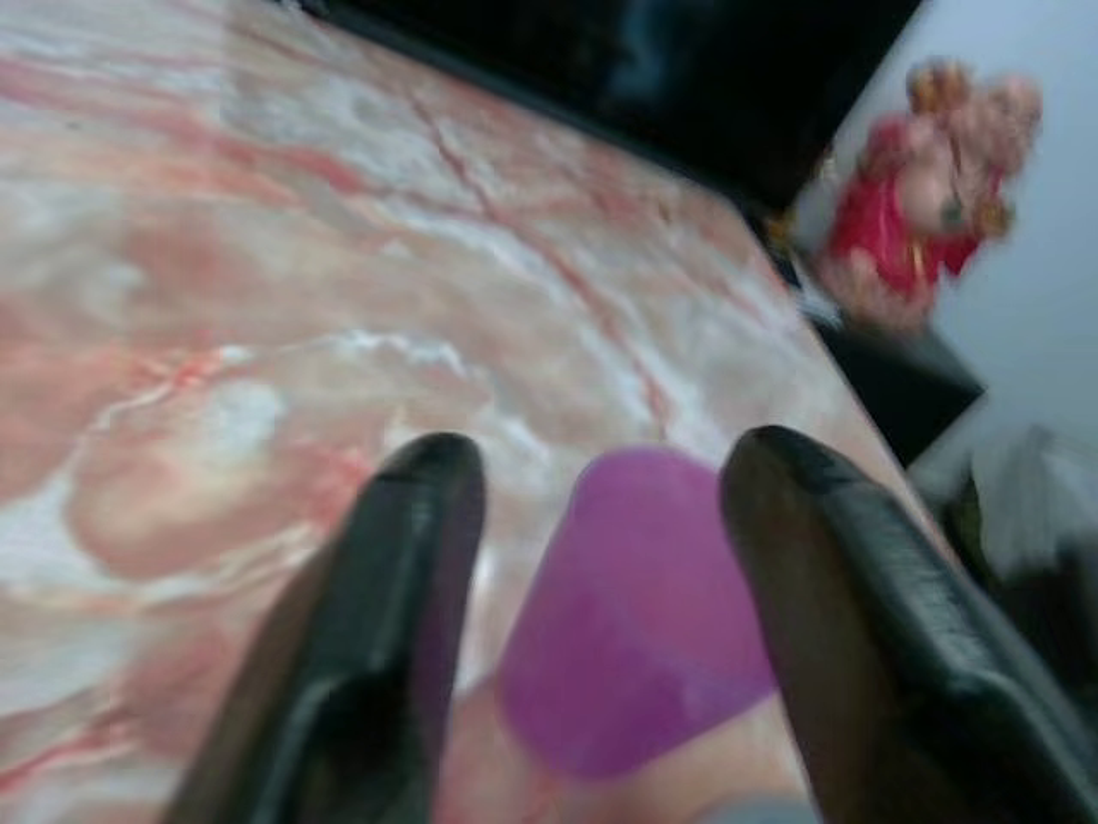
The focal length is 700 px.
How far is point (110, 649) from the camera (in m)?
0.180
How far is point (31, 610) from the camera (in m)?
0.180
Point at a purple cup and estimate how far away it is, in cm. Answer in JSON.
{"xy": [635, 651], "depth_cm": 15.2}
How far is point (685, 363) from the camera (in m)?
0.450
